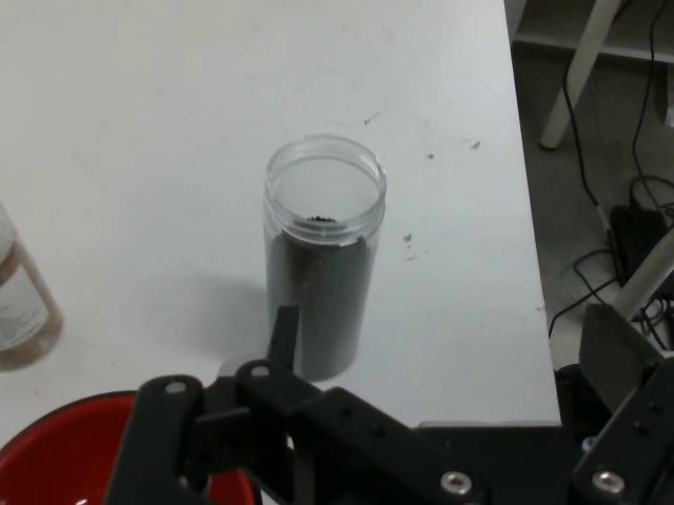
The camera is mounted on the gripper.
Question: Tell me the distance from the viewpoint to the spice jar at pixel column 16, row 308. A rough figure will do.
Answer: 39 centimeters

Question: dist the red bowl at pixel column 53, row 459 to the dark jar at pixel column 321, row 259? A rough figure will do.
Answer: 19 centimeters

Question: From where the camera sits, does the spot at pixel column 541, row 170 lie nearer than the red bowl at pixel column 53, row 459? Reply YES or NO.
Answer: NO

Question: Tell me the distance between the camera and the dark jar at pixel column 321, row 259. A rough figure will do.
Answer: 33 centimeters

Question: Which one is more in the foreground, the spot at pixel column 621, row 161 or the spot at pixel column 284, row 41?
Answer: the spot at pixel column 284, row 41

